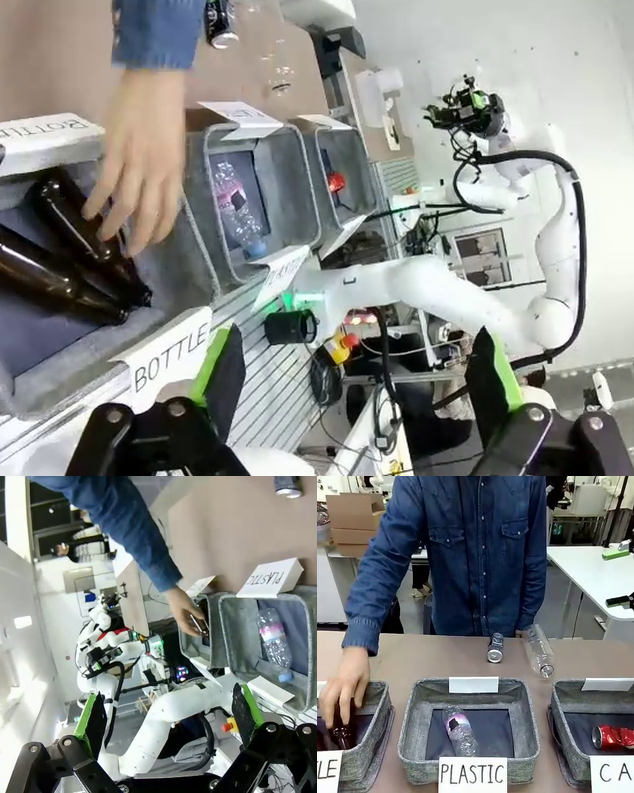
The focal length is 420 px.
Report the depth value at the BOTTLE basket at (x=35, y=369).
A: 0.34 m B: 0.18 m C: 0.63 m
A: 0.34 m
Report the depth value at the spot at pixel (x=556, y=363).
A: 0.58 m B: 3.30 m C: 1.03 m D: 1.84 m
B: 3.30 m
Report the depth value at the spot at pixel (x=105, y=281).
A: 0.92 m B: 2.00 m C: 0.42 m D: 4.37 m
C: 0.42 m
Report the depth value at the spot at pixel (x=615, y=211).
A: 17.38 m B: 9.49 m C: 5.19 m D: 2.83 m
D: 2.83 m
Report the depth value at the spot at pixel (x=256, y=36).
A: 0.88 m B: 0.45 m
A: 0.88 m
